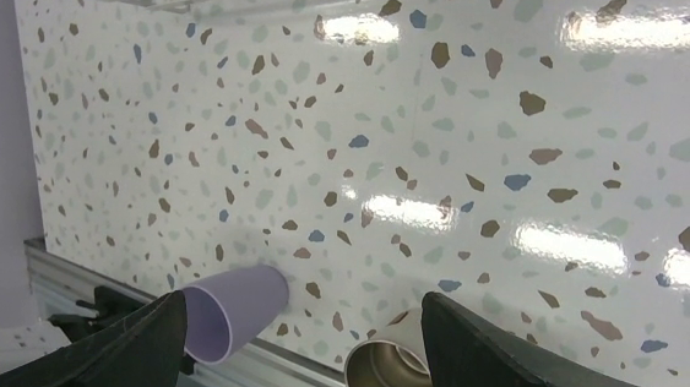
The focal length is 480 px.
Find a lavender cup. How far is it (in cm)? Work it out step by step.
Location: (231, 312)
Opposite edges: (223, 272), (244, 345)
Span in the image = sqrt((244 - 223)^2 + (345 - 272)^2) = 76 px
Actual span ≈ 7.0 cm
Distance = focal length * actual span / span in the image = 480 * 7.0 / 76 = 44.2 cm
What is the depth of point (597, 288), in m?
0.349
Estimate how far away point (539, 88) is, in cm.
33.7
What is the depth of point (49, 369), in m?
0.087
